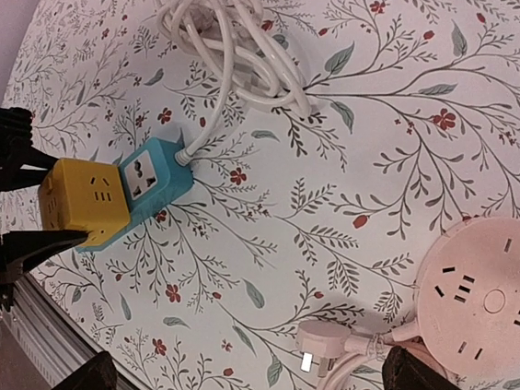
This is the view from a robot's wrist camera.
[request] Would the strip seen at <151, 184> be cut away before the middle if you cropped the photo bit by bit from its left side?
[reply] yes
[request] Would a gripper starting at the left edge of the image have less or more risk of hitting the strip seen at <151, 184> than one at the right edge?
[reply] more
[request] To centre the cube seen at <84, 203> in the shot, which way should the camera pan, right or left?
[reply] left
